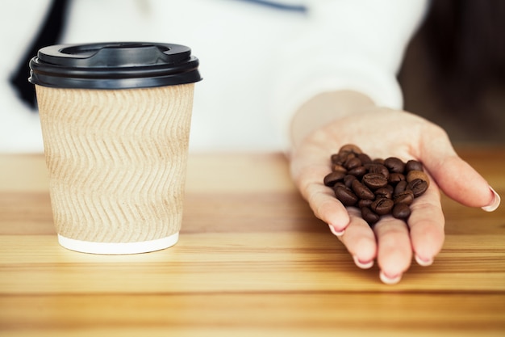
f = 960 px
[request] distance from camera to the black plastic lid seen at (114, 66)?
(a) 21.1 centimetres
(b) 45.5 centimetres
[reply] (b)
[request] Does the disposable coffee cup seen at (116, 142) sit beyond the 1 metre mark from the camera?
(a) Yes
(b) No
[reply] (b)
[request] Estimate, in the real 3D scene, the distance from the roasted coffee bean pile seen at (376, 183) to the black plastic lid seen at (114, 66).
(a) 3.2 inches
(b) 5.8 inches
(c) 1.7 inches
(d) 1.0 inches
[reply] (b)
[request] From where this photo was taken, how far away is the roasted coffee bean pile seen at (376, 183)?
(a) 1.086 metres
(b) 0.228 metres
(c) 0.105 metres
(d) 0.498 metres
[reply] (d)
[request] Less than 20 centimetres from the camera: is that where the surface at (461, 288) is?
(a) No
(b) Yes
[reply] (a)
